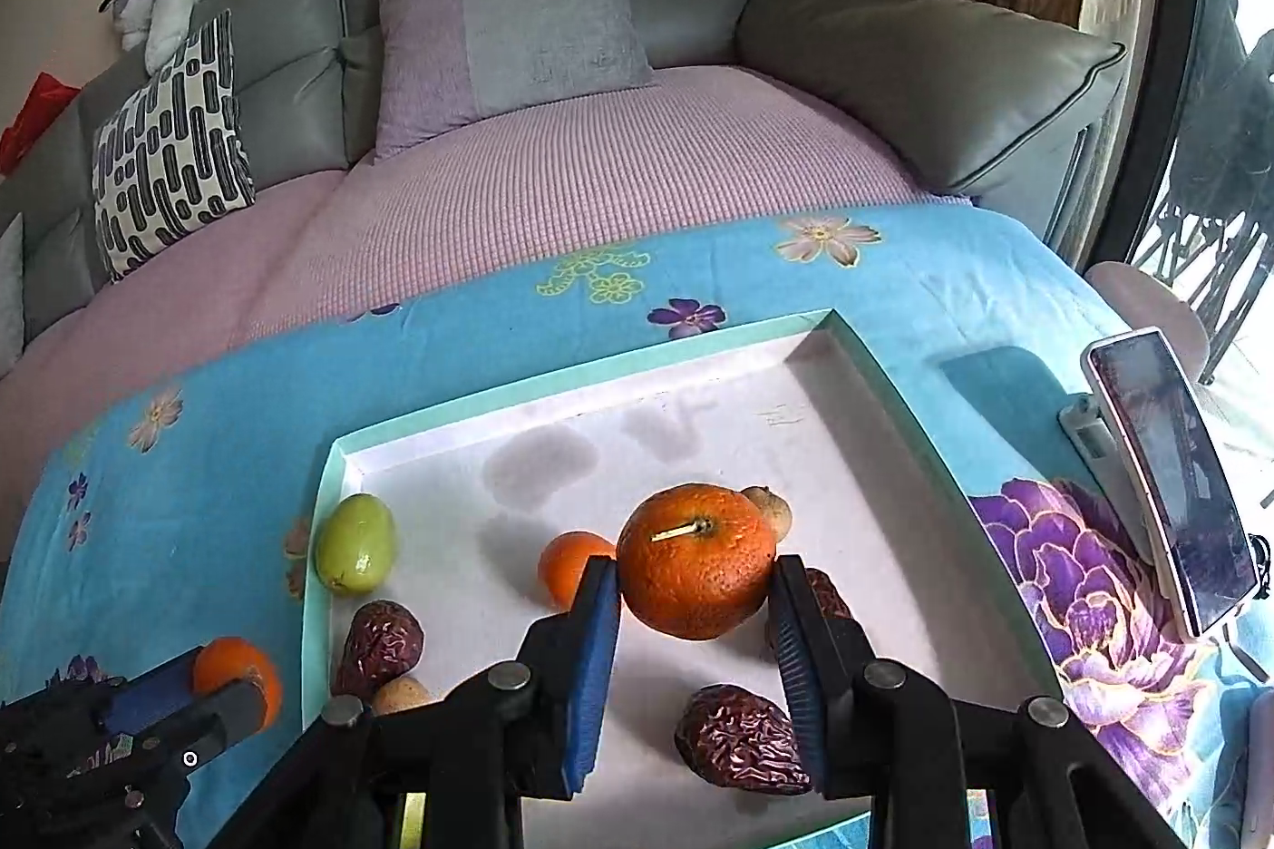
depth of the green fruit at pixel 355,548: 217 millimetres.
depth of the orange at pixel 698,551: 112 millimetres.
the orange at pixel 698,551 breadth: 33 millimetres.
